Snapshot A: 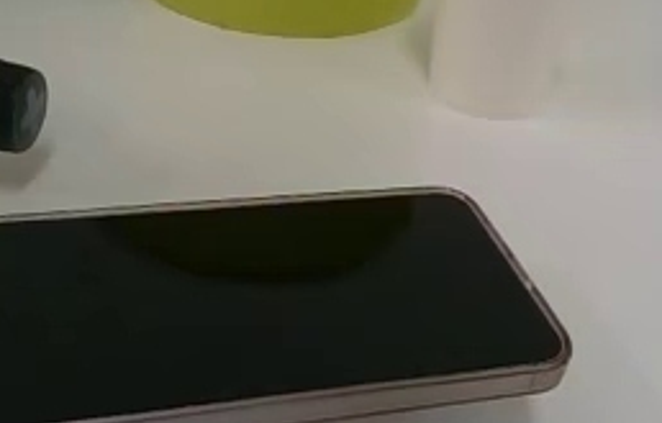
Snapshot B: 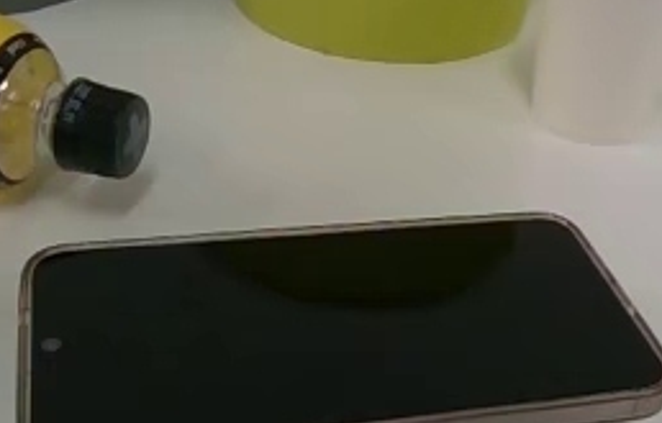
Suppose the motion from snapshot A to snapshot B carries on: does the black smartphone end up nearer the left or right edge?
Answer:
Right
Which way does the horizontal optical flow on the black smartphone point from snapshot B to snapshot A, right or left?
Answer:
Left
